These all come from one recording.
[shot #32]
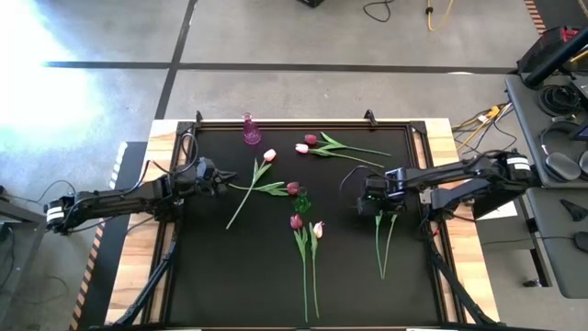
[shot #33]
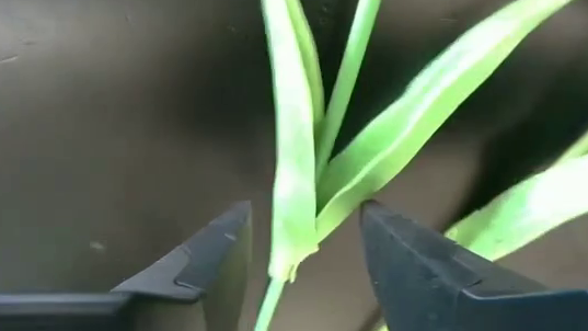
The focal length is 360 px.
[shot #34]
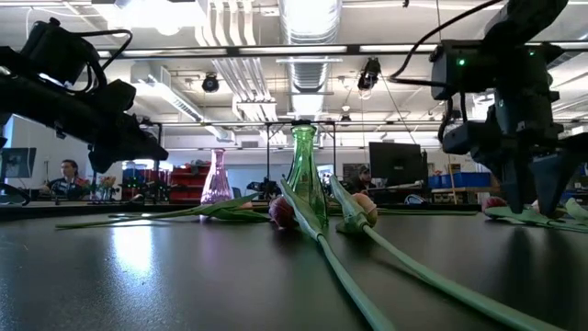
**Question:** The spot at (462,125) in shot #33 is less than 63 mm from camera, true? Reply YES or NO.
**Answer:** NO

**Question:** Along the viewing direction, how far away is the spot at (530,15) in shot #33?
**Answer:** approx. 87 mm

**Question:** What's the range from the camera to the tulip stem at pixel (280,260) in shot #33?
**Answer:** approx. 100 mm

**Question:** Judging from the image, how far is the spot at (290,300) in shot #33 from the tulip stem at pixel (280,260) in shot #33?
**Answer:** approx. 55 mm

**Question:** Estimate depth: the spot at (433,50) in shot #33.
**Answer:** approx. 99 mm

